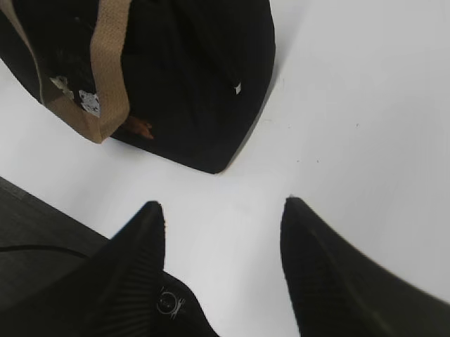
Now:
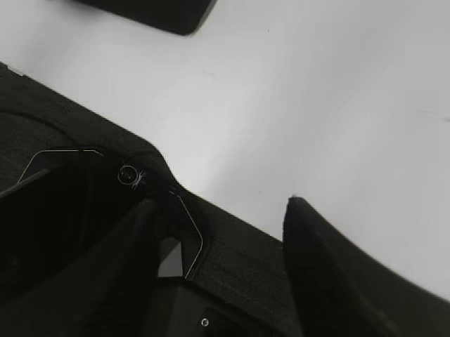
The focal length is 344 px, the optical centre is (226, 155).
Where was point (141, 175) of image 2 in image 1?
[180, 302]
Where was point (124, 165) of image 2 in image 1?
[163, 292]
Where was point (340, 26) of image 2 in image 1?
[369, 158]
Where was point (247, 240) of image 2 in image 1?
out of view
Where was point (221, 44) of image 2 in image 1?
[252, 178]
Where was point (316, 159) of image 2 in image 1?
hidden
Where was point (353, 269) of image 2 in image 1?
on the gripper
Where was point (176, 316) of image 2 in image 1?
out of view
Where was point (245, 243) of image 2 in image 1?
out of view
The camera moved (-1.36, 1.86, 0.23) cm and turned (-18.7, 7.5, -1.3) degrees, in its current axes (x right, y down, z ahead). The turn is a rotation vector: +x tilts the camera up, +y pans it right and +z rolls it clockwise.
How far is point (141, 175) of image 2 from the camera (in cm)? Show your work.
Match in image 1: (180, 302)
Lens distortion: small
With the camera's turn undone = (180, 302) rotated by (18.7, -7.5, 1.3) degrees = (136, 182)
Shift in y = 182 - 175 = 7 px, too small to triangulate
Depth ≈ 92.9 cm
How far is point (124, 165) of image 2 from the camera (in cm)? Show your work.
Match in image 1: (163, 292)
Lens distortion: small
With the camera's turn undone = (163, 292) rotated by (18.7, -7.5, 1.3) degrees = (119, 173)
Shift in y = 173 - 165 = 8 px, too small to triangulate
Depth ≈ 94.8 cm
